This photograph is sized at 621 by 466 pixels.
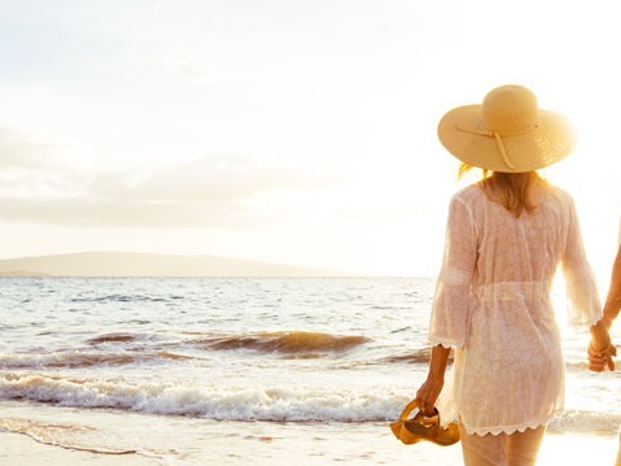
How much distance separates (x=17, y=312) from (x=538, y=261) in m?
31.1

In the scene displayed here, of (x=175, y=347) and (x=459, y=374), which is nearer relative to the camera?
(x=459, y=374)

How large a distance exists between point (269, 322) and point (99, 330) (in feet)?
15.0

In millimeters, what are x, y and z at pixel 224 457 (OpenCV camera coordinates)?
(-703, 1859, 7249)

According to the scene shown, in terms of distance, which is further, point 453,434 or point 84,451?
point 84,451

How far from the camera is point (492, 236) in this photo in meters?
3.03

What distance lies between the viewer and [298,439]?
823 cm

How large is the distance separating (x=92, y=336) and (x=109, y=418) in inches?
478

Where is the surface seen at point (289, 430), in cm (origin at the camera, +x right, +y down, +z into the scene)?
(-20, 198, 876)

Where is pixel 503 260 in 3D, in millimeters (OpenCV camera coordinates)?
(677, 96, 3044)

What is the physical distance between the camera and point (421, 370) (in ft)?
50.8

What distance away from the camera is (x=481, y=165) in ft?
10.1

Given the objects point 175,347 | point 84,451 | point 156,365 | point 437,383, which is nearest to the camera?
point 437,383

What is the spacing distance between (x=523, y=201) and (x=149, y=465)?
4.67 meters

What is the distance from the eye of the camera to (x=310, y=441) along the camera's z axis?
807cm

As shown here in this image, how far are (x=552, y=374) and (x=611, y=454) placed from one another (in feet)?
15.1

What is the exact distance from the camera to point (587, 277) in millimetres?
3169

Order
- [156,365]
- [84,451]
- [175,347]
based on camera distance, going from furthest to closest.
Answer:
[175,347] > [156,365] > [84,451]

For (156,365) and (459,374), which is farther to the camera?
(156,365)

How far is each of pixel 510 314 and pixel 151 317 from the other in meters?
25.9

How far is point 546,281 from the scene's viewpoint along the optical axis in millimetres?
3109

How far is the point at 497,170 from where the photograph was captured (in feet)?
10.1

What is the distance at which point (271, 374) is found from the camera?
48.6ft
